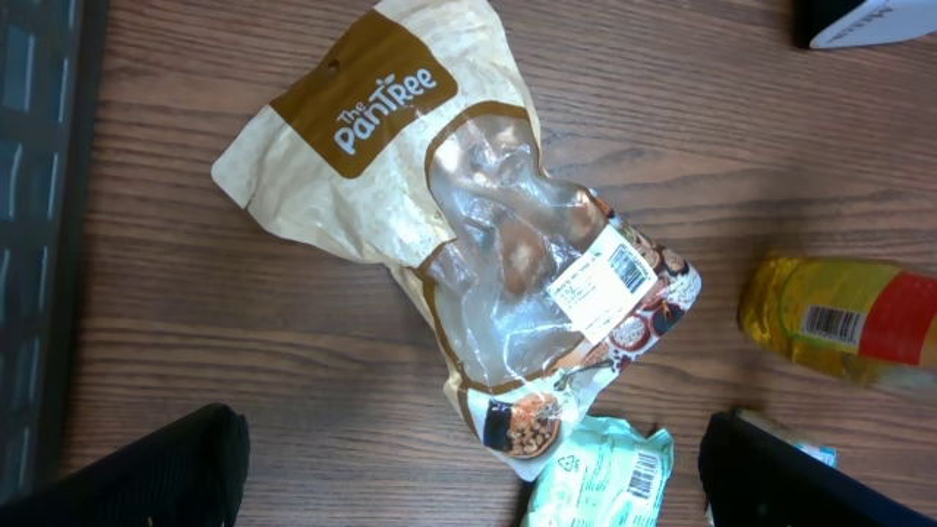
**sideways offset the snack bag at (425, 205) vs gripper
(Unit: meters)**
Left by 0.019 meters.

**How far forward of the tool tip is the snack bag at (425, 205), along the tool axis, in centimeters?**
~12.6 centimeters.

